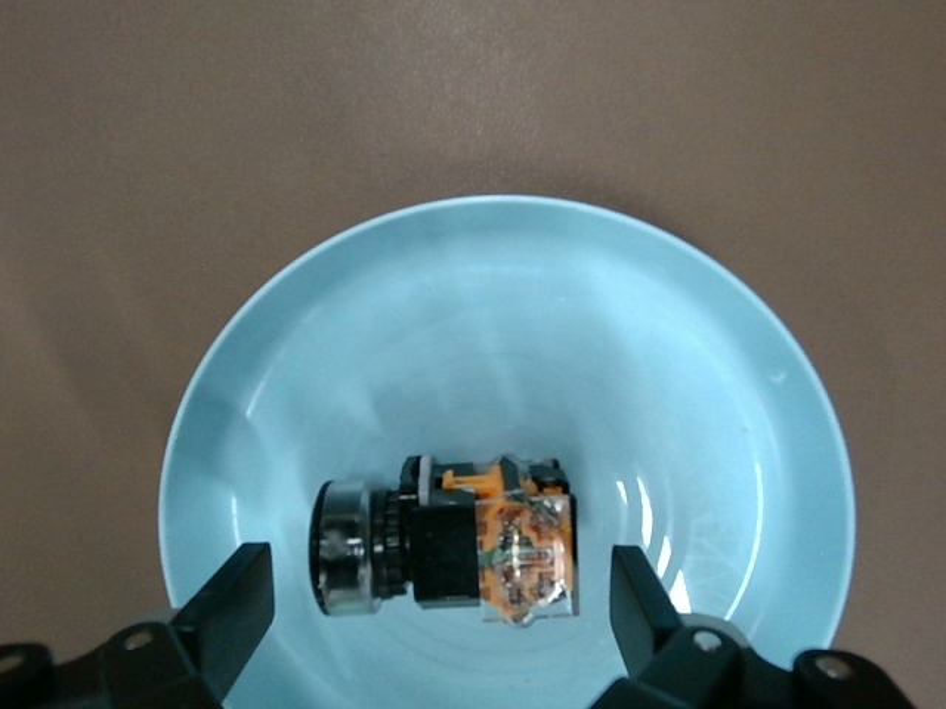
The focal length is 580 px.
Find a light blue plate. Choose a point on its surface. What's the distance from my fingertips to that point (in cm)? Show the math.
Where the fingertips would meet: at (441, 577), depth ≈ 16.4 cm
Light blue plate: at (475, 328), depth ≈ 16.0 cm
Ahead = object depth - fingertip depth = 16.0 - 16.4 = -0.4 cm
Right of the fingertips ≈ 1.0 cm
Down from the fingertips ≈ -7.1 cm
Straight-line distance = sqrt(ahead^2 + right^2 + down^2) = sqrt((-0.4)^2 + 1.0^2 + (-7.1)^2) = 7.2 cm
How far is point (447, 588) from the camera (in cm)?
14.8
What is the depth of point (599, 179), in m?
0.156
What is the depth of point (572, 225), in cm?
14.6
